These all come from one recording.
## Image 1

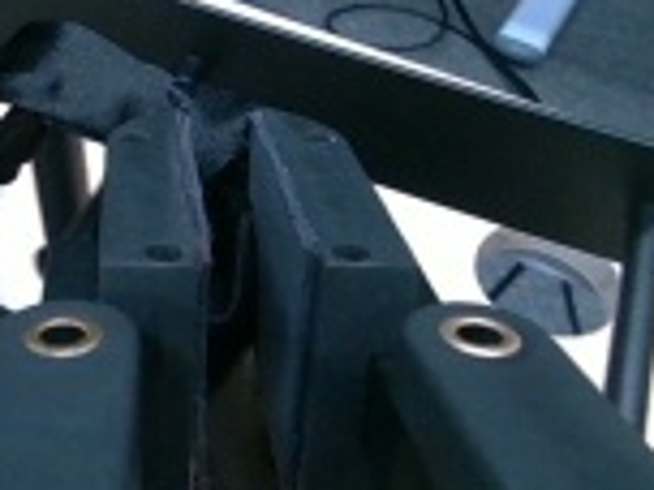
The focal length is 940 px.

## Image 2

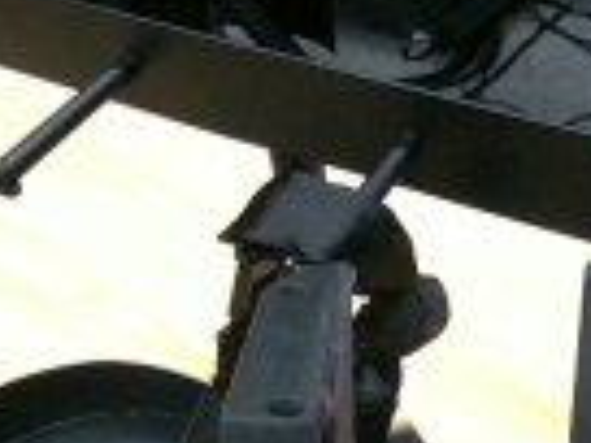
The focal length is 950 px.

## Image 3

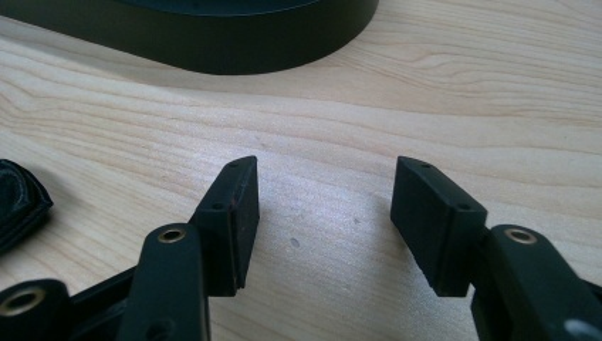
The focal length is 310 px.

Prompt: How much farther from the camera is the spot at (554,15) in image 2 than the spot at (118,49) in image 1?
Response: 168.9 cm

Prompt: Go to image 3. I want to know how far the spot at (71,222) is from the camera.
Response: 10.8 cm

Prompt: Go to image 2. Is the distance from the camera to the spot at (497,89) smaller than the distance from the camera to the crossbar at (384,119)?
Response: nope

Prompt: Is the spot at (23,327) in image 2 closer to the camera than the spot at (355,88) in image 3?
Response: nope

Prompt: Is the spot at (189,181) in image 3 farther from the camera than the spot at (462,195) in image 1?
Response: nope

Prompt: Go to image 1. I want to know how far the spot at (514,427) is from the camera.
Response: 6.6 cm

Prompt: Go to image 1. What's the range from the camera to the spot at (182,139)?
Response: 10.3 cm

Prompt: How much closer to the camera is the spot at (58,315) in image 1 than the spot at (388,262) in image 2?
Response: 10.4 cm

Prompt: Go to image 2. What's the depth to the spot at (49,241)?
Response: 46.9 cm

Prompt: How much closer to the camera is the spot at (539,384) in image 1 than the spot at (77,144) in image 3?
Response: 5.4 cm

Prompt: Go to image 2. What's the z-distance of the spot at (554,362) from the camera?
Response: 36.3 cm

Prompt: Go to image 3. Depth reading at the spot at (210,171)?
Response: 11.8 cm

